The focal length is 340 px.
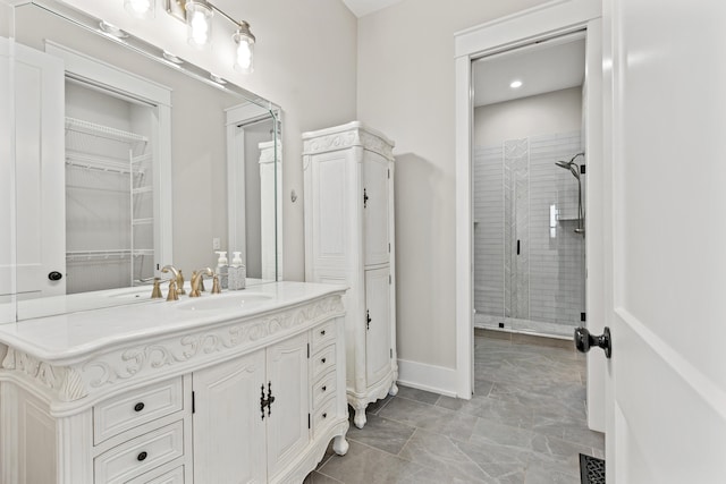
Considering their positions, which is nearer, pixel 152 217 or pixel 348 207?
pixel 152 217

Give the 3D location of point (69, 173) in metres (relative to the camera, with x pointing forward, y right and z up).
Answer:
(1.20, -1.03, 0.24)

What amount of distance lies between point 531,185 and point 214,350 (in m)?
3.99

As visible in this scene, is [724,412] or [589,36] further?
[589,36]

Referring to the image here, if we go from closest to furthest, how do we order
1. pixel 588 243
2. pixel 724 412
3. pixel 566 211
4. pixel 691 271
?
pixel 724 412
pixel 691 271
pixel 588 243
pixel 566 211

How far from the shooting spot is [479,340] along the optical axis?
3811mm

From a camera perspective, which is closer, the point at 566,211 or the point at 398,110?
the point at 398,110

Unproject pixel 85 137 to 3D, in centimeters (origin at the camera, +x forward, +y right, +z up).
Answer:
(124, -102, 38)

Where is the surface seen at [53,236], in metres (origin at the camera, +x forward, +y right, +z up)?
(1.16, -1.06, 0.02)

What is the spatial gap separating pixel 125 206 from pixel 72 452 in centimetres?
89

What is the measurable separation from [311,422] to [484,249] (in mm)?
3376

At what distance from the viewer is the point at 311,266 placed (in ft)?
7.37

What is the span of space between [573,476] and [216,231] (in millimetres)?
2130

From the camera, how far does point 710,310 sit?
1.01 feet

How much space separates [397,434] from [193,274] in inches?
57.0

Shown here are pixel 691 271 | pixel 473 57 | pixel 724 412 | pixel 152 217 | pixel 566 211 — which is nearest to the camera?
pixel 724 412

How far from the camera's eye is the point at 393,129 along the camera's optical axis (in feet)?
8.98

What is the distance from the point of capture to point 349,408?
90.6 inches

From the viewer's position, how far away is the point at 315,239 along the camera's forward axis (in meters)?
2.23

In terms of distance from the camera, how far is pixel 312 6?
7.86 feet

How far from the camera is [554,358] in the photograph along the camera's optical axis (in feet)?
10.5

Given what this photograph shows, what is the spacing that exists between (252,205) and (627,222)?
5.73 feet

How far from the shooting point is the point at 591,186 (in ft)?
6.66
